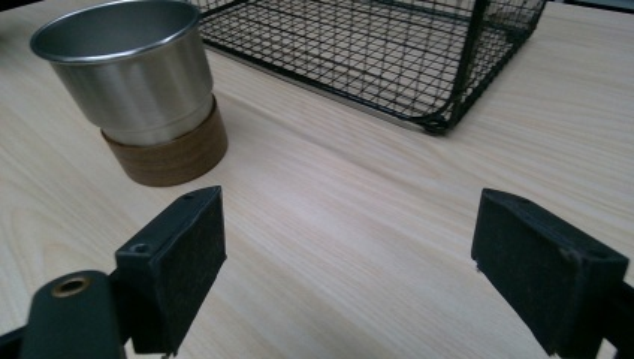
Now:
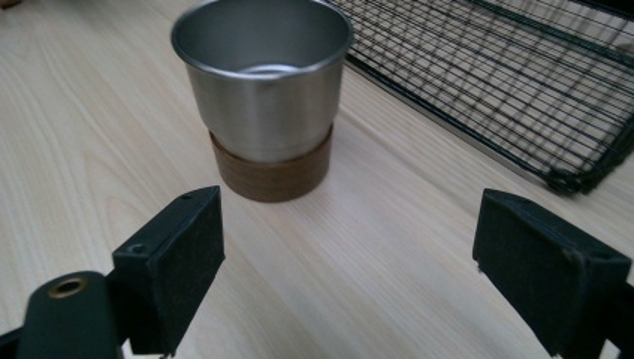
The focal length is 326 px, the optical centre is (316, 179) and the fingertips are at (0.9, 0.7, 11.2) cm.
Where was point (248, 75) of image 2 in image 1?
[108, 56]
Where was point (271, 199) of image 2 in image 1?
[171, 182]
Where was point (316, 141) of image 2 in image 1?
[198, 117]
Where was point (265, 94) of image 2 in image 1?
[130, 72]
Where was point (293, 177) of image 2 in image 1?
[186, 154]
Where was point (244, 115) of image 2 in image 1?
[118, 98]
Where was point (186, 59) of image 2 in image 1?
[47, 56]
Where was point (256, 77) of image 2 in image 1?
[115, 55]
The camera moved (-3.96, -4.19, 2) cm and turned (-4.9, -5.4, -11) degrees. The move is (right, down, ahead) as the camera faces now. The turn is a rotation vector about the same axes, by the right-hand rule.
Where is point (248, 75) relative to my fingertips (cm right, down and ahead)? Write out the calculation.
Match in image 1: (108, 56)
Lens distortion: small
Without the rotation = (108, 56) rotated by (4.9, 5.4, 11) degrees = (170, -4)
Shift in y = -4 - 75 = -79 px
Pixels from centre = -4 - 179 = -183 px
Depth = (focal length * move down - pixels from centre * move ahead) / shift = (326 * (-4.19) - (-183) * 2) / (-79) = (-1365.94 - (-366)) / (-79) = -999.94 / (-79) = 12.7 cm
Right of the camera = (x - centre x) * depth / focal length = (248 - 316) * 12.7 / 326 = -2.6 cm
Down from the camera = (y - centre y) * depth / focal length = (75 - 179) * 12.7 / 326 = -4.1 cm
Offset = (right, down, depth) - fingertips = (-2.6, -4.1, 12.7) - (0.9, 0.7, 11.2) = (-3.5, -4.8, 1.5) cm
Is that point where the fingertips would close? no
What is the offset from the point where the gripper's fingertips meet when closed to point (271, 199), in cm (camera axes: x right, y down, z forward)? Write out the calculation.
Match in image 1: (171, 182)
Lens distortion: small
Without the rotation = (171, 182) rotated by (4.9, 5.4, 11) degrees = (210, 131)
Shift in y = 131 - 199 = -68 px
Pixels from centre = 131 - 179 = -48 px
Depth = (focal length * move down - pixels from centre * move ahead) / shift = (326 * (-4.19) - (-48) * 2) / (-68) = (-1365.94 - (-96)) / (-68) = -1269.94 / (-68) = 18.7 cm
Right of the camera = (x - centre x) * depth / focal length = (271 - 316) * 18.7 / 326 = -2.6 cm
Down from the camera = (y - centre y) * depth / focal length = (199 - 179) * 18.7 / 326 = 1.1 cm
Offset = (right, down, depth) - fingertips = (-2.6, 1.1, 18.7) - (0.9, 0.7, 11.2) = (-3.5, 0.4, 7.5) cm
Is that point where the fingertips would close? no
